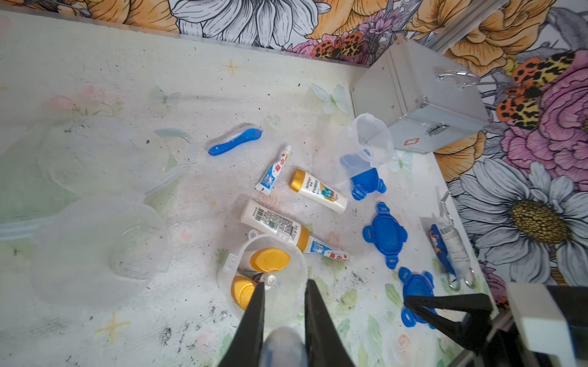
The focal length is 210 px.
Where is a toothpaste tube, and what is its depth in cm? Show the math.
Pixel: (264, 186)
Edge pixels: (261, 192), (282, 150)
Size in the image = √((282 - 261)² + (192 - 150)²) = 47 px
Real size ≈ 8.5 cm
Depth = focal length · real size / size in the image = 210 · 8.5 / 47 = 38.0 cm
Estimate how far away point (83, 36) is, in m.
0.324
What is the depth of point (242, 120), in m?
0.391
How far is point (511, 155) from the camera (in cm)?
51.9
